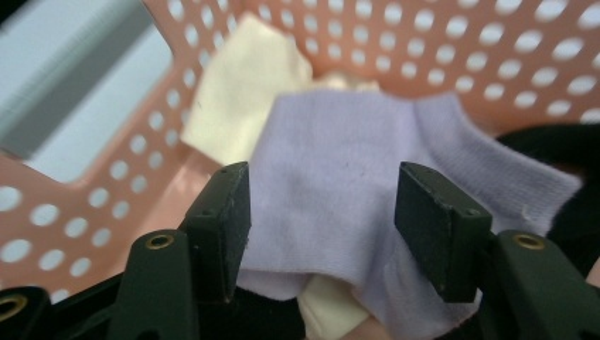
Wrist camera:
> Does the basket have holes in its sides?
Yes, the sides of the basket have many holes.
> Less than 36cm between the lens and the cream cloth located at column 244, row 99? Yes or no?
Yes.
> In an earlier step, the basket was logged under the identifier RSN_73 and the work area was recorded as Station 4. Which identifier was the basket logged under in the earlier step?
RSN_73
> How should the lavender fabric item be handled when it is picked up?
It should be pinched by a raised fold and lifted slowly so that the other items are not dragged along with it.
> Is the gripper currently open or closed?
The gripper is open.
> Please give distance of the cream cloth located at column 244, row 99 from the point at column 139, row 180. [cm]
6.7cm.
